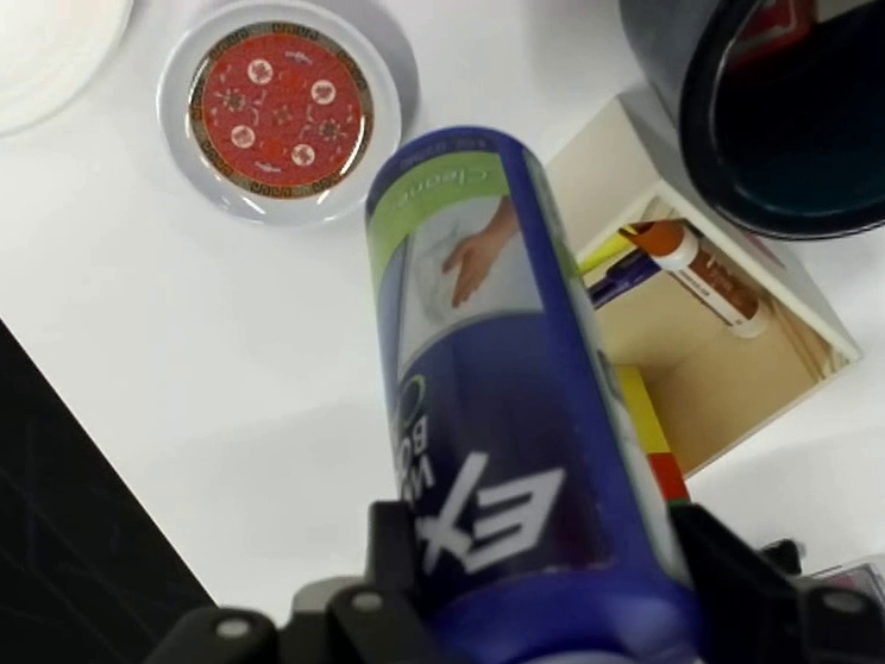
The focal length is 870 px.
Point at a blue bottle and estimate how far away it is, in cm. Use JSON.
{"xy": [552, 575], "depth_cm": 13.3}
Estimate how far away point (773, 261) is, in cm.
33.8
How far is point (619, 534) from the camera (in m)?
0.14
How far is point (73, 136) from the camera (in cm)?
32.4
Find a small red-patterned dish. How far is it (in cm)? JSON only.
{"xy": [277, 91], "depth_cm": 30.7}
